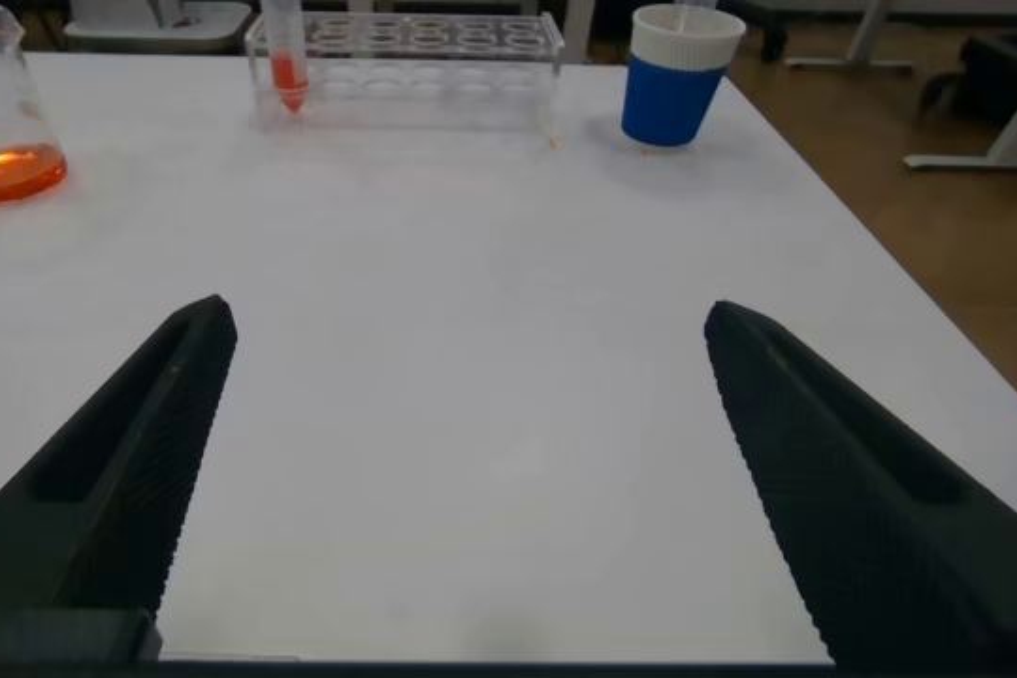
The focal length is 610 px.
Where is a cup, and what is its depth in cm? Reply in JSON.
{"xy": [686, 36], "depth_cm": 42.1}
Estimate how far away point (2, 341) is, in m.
0.323
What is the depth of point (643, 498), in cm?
26.4
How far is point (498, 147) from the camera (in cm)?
49.2
